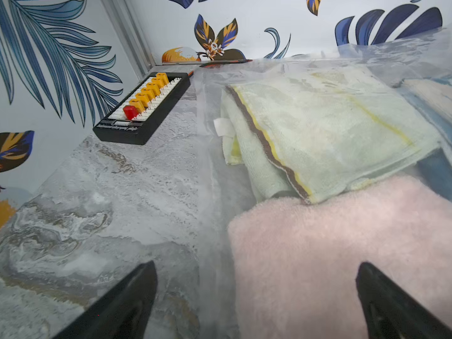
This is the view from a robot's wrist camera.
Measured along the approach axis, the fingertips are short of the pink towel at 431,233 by 4.0cm.
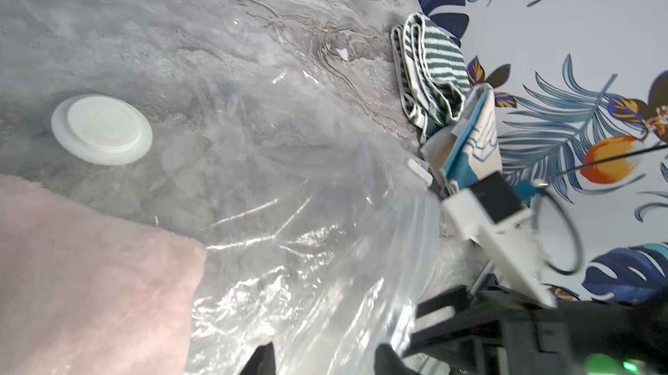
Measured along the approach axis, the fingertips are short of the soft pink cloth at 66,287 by 7.4cm.
